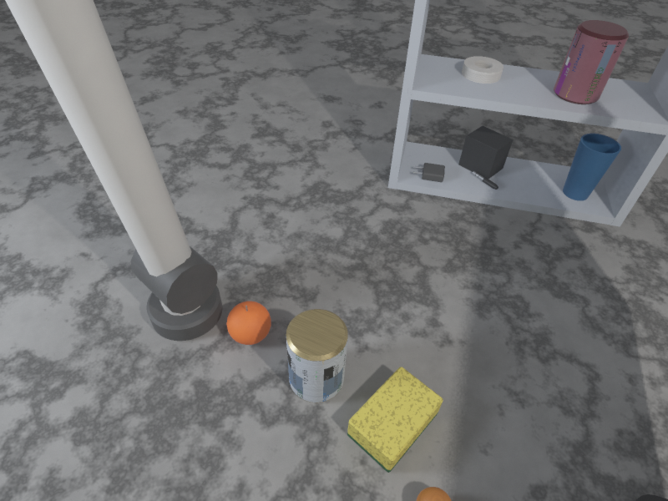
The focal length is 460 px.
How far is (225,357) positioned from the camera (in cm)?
64.4

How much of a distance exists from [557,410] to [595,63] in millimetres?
521

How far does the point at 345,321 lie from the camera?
69.5cm

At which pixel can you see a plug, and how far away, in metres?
[432, 172], 0.913 metres

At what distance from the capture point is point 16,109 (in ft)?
3.60

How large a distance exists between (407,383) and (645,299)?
0.45m

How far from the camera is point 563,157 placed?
1.03 m

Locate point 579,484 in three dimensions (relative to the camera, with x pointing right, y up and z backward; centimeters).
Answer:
(28.8, -27.5, -54.1)

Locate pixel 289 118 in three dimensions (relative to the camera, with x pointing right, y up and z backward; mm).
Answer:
(-107, 316, -1108)

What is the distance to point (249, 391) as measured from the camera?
0.61 m

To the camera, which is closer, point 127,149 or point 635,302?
point 127,149

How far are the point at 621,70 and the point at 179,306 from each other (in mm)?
1438

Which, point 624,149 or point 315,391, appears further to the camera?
point 624,149

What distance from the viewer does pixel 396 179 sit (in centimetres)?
91.1

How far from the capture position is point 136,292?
72.0cm

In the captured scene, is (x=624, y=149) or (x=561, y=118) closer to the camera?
(x=561, y=118)

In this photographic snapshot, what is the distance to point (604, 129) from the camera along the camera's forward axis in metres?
1.12

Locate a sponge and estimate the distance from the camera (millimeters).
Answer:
(394, 418), 550 millimeters

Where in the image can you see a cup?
(589, 164)

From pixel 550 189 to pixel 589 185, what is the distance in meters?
0.07
